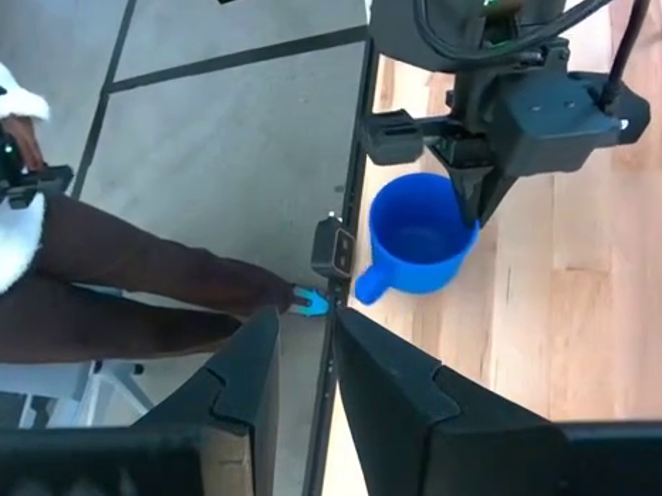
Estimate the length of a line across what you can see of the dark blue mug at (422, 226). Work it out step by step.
Physical size: about 10.3 cm
Opposite edges: (410, 293), (433, 174)
Size in the image = sqrt((433 - 410)^2 + (293 - 174)^2) = 121 px
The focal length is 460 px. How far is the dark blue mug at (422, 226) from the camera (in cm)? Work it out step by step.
Depth = focal length * physical size / size in the image = 460 * 10.3 / 121 = 39.2 cm
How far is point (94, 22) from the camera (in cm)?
259.6
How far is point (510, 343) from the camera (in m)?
0.40
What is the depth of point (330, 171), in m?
1.57
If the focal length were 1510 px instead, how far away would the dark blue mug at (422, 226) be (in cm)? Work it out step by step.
Depth = focal length * physical size / size in the image = 1510 * 10.3 / 121 = 128.5 cm
